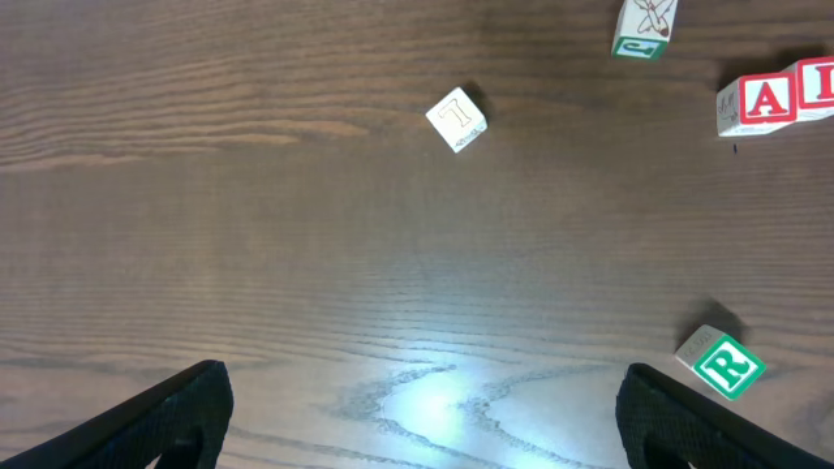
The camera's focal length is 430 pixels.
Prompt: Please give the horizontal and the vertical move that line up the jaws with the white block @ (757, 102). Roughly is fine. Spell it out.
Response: Right eight inches, up one inch.

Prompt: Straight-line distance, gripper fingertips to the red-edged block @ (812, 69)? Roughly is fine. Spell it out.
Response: Twelve inches.

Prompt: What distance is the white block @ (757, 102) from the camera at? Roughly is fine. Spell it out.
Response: Ten inches.

